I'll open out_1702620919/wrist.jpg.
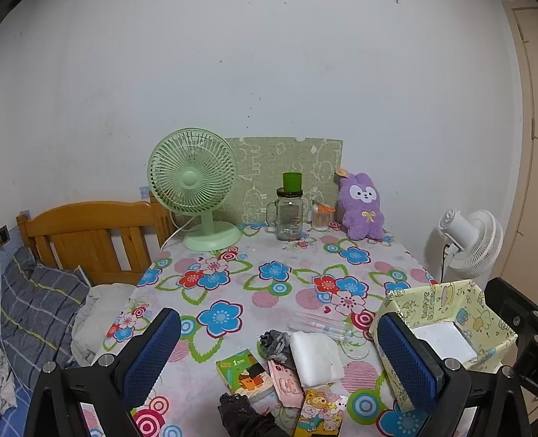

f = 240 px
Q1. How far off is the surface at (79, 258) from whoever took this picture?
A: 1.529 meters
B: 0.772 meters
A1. B

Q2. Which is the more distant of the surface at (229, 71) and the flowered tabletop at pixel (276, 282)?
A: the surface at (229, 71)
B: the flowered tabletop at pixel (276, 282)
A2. A

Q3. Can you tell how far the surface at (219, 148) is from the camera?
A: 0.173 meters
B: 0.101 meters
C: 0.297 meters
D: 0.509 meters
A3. D

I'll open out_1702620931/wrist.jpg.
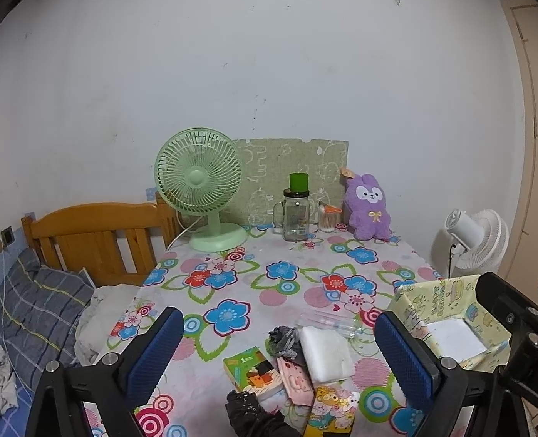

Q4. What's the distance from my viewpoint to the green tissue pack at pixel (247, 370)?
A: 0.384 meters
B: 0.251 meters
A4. B

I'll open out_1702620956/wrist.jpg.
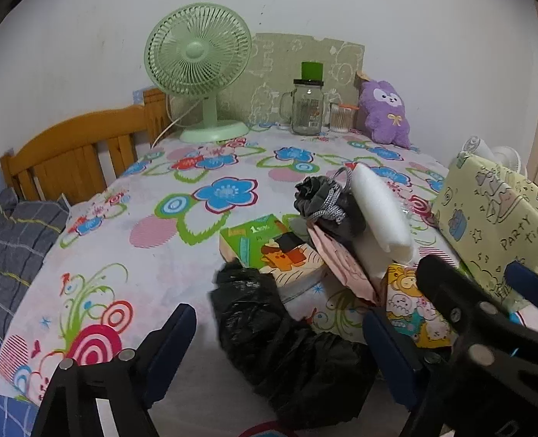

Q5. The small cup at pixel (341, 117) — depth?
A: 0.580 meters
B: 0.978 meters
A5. A

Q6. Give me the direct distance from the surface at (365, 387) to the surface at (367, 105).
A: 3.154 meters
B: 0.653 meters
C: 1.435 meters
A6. B

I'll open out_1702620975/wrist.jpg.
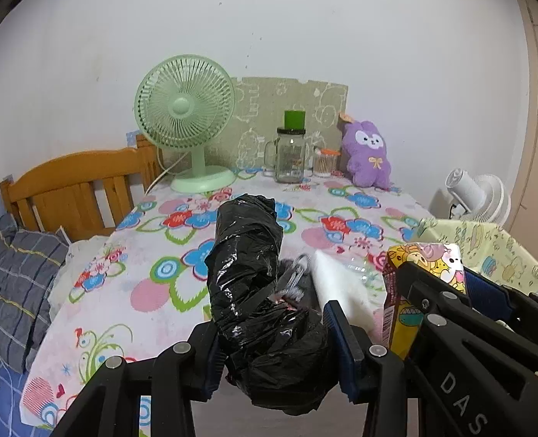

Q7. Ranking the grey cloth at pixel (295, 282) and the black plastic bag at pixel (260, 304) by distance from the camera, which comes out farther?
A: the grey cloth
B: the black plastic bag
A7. A

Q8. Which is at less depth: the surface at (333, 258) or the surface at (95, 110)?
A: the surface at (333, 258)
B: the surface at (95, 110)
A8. A

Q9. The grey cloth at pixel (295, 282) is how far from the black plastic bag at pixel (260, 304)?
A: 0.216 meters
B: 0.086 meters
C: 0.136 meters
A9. C

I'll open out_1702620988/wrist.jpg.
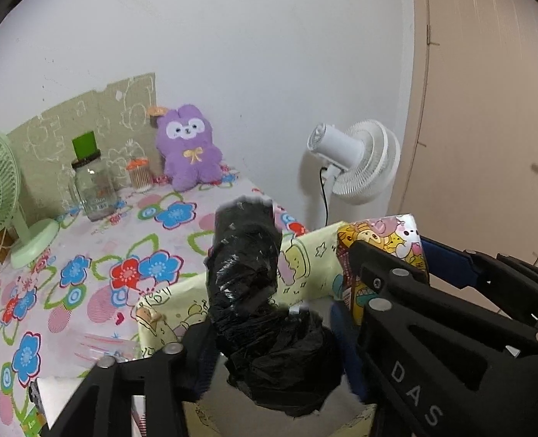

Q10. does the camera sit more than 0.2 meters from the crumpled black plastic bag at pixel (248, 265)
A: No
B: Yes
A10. A

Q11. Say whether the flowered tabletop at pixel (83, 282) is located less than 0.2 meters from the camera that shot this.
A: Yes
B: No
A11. B

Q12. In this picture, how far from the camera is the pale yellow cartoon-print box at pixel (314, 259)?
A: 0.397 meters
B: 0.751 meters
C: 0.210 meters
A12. C

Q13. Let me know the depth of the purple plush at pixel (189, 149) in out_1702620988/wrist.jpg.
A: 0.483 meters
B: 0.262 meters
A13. A

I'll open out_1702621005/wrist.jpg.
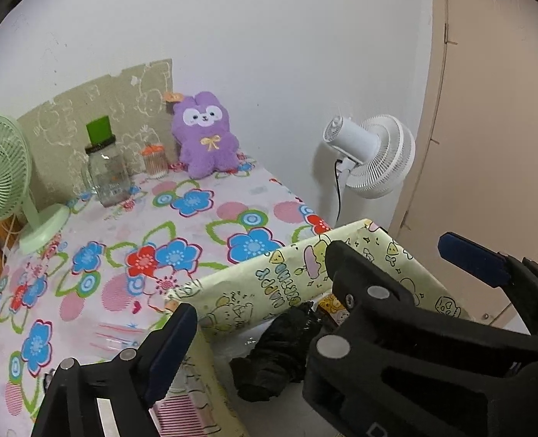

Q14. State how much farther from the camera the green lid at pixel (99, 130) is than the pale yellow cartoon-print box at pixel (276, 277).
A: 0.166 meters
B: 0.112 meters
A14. A

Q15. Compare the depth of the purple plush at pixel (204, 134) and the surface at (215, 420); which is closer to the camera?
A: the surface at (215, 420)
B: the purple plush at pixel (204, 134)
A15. A

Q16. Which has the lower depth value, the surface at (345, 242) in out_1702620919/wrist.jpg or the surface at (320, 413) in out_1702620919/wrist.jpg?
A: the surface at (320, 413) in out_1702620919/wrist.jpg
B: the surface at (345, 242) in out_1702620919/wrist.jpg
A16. A

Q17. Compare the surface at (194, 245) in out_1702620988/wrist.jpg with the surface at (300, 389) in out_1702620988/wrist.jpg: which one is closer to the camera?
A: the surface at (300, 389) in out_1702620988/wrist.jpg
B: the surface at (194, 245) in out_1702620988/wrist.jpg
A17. A

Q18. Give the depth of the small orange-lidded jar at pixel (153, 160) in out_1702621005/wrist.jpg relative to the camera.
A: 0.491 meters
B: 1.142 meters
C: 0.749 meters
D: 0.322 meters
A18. A

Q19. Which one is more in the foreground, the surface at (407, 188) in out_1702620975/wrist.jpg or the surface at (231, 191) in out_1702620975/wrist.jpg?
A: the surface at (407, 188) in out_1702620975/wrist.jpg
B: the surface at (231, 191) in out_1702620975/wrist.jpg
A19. B

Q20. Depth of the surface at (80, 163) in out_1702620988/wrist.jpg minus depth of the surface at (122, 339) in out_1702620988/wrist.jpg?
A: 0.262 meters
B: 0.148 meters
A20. B

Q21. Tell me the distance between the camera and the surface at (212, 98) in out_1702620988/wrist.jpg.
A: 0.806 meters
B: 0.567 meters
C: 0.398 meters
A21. B

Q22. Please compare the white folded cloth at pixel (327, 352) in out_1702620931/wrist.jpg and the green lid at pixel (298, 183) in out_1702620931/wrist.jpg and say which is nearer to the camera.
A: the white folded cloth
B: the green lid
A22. A

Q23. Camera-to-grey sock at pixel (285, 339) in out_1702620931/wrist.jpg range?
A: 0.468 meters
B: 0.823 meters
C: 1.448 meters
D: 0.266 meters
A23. D

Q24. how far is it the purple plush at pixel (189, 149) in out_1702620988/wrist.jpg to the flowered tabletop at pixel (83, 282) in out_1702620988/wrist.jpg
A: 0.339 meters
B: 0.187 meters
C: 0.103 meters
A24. A

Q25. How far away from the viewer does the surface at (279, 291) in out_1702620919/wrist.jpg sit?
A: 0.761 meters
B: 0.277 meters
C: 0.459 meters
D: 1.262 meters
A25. C

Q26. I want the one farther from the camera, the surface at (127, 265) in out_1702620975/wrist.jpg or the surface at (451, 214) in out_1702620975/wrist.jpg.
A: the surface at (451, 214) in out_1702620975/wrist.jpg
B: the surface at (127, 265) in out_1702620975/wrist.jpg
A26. A

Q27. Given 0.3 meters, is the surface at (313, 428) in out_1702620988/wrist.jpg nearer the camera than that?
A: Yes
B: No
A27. A

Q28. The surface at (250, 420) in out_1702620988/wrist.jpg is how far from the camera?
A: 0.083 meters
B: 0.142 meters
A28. B

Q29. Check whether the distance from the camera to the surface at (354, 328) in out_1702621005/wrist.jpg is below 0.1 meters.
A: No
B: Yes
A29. B

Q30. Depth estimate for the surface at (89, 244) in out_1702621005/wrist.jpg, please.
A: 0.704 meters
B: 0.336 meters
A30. B

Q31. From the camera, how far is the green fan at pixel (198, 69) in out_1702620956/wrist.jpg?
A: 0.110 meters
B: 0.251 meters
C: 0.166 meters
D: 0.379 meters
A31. D

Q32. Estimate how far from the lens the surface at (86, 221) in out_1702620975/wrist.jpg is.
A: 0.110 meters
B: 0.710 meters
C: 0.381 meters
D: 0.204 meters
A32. B

